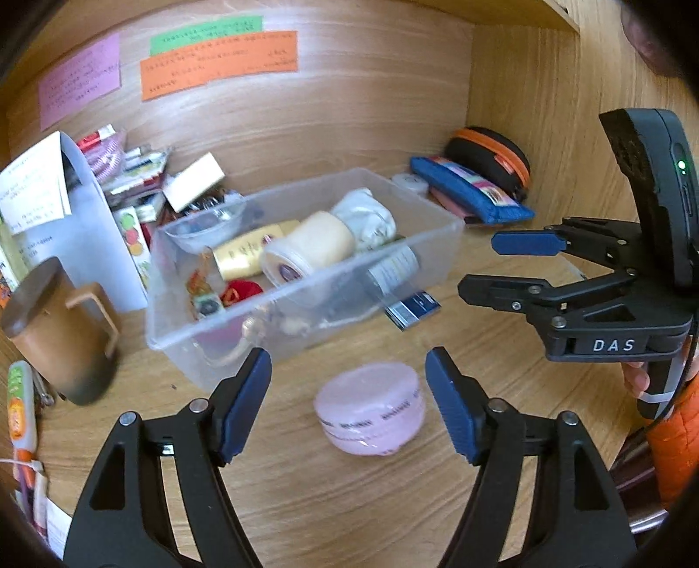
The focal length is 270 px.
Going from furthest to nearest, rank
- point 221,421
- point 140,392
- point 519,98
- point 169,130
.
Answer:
point 519,98, point 169,130, point 140,392, point 221,421

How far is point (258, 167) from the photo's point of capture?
1.108 feet

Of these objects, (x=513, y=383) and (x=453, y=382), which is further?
(x=513, y=383)

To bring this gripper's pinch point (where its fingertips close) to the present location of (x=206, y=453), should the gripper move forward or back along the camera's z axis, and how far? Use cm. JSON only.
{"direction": "back", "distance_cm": 7.8}

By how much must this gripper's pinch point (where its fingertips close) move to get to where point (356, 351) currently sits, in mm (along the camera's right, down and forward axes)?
(6, 21, 83)

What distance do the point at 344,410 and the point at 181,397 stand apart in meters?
0.143

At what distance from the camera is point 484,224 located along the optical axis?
0.324 meters

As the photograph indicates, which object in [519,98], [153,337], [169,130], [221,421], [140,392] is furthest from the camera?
[519,98]

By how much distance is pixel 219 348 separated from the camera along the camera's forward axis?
0.511 ft

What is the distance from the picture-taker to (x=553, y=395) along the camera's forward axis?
166 mm

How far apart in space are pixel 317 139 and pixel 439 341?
314mm

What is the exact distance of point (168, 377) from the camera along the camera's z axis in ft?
0.595

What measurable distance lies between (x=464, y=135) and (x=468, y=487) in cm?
46.4

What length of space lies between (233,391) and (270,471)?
102 mm

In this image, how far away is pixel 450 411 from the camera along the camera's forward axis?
3.20 inches

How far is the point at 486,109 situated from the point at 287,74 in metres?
0.339

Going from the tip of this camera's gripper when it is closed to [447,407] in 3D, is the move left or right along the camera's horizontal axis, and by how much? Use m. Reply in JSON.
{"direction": "right", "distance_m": 0.035}

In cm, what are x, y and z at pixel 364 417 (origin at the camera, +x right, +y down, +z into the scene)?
(0.7, 6.4, 11.6)

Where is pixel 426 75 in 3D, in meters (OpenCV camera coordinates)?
(0.126, -0.342, 0.332)

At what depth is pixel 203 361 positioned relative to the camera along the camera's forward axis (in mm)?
155

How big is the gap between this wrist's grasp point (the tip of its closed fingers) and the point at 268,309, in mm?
59

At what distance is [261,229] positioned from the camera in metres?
0.279

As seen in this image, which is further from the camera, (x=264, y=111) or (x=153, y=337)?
(x=264, y=111)

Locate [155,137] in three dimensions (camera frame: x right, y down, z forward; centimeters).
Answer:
(-25.1, -18.7, 24.0)

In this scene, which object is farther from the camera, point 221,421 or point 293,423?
point 293,423

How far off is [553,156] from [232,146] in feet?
1.519

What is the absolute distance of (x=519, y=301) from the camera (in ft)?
0.379
